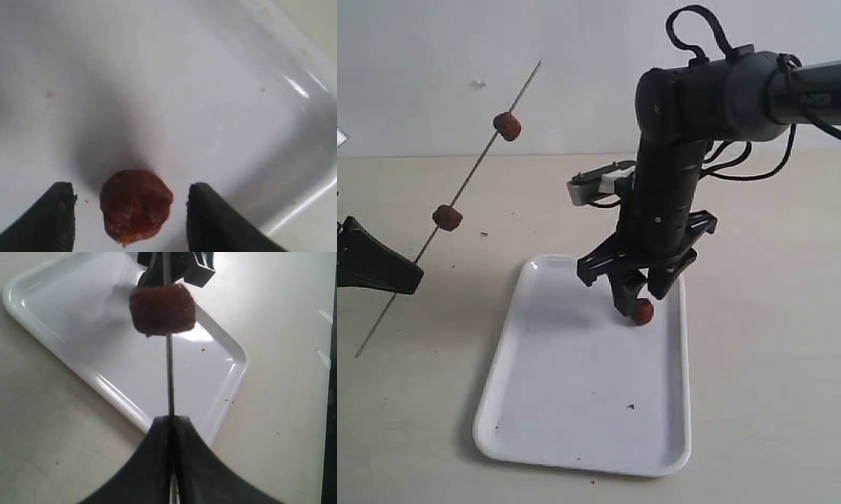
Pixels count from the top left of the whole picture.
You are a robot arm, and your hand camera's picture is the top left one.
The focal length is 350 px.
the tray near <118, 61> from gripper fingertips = 2.0 inches
